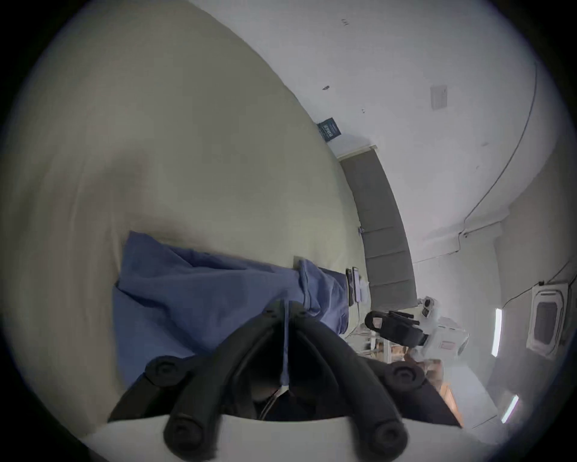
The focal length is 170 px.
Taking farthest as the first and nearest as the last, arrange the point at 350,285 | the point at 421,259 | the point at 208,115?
1. the point at 421,259
2. the point at 350,285
3. the point at 208,115

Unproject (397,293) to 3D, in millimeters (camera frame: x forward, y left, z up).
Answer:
(783, -600, -341)

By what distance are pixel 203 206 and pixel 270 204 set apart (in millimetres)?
135

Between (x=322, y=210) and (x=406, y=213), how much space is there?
2.40 meters

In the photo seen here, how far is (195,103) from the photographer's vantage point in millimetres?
184

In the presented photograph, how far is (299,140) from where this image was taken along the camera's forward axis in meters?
0.53

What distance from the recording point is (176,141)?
0.507 feet

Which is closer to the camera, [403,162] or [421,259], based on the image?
[403,162]

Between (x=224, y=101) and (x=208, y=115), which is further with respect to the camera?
(x=224, y=101)

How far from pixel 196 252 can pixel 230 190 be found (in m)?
0.10

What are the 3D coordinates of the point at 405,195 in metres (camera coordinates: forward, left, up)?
(1.879, -1.540, 0.481)

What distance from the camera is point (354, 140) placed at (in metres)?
1.13

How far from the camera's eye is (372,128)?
101.1 centimetres

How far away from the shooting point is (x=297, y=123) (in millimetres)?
579

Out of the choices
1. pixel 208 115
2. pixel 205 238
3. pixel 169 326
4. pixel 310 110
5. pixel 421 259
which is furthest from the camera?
pixel 421 259

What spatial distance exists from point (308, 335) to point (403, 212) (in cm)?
277.5

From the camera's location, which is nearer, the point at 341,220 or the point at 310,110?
the point at 341,220

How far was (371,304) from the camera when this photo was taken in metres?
0.83

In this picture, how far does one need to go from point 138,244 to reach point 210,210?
93 mm

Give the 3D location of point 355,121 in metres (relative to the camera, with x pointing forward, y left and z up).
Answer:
(0.968, -0.465, 0.763)

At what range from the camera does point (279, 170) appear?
0.35 metres

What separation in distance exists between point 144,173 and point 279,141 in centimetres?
35.0

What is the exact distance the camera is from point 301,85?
0.73 meters
